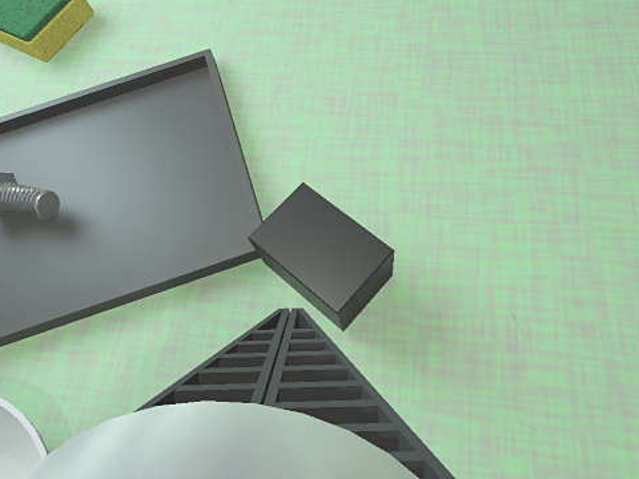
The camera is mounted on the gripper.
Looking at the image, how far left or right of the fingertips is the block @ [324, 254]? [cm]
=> right by 1.0 centimeters
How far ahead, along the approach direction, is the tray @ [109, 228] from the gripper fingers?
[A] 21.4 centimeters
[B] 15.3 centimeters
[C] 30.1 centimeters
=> B
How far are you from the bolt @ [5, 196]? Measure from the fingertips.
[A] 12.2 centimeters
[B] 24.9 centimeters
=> B
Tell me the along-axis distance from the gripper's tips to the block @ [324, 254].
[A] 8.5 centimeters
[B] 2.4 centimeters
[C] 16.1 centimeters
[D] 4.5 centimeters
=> A
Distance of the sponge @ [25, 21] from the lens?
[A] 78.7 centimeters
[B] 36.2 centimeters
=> B
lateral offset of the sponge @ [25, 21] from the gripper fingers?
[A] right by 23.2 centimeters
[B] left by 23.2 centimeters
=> B
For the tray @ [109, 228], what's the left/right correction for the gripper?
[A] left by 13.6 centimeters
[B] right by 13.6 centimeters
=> A
